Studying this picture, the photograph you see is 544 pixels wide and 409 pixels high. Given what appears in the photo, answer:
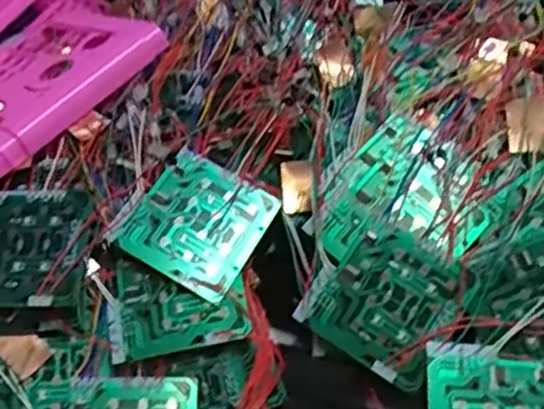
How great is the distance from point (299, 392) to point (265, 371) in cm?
6.3

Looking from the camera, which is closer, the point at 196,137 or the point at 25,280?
the point at 25,280

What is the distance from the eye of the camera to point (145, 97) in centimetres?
42.5

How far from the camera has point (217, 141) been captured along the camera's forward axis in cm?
41.2

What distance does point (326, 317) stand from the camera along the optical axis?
1.193 ft

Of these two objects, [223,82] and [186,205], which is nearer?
[186,205]

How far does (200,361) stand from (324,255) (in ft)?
0.288

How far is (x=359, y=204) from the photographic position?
380 mm

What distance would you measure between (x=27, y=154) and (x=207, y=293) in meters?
0.137

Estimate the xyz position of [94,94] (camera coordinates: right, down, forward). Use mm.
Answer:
(-110, -68, 419)

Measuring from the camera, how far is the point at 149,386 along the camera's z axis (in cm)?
35.9

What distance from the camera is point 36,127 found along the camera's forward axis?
0.397 metres

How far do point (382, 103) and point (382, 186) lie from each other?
62 mm

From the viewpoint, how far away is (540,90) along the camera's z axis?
1.246 ft

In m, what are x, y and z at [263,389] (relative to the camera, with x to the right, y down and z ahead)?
(-0.004, 0.096, 0.355)

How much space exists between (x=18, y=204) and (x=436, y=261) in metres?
0.235

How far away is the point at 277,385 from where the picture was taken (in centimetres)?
35.8

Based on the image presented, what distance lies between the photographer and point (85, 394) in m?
0.357

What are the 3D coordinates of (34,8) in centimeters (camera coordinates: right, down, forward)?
(-22.3, -18.4, 63.2)

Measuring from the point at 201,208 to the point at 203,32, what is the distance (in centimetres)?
14.2
